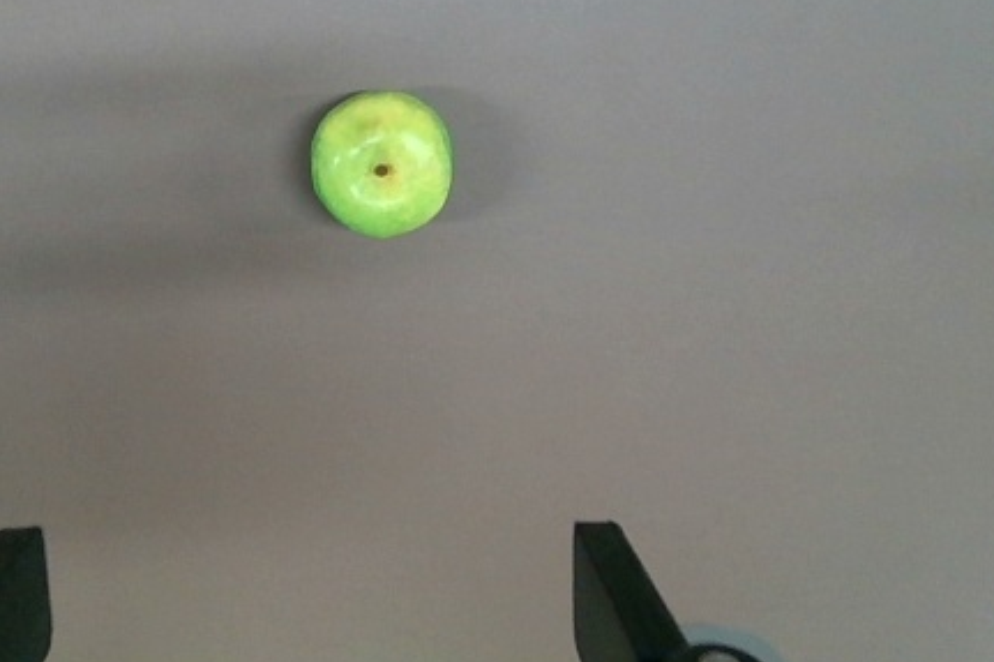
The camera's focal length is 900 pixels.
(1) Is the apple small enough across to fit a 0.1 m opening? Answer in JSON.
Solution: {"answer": true}
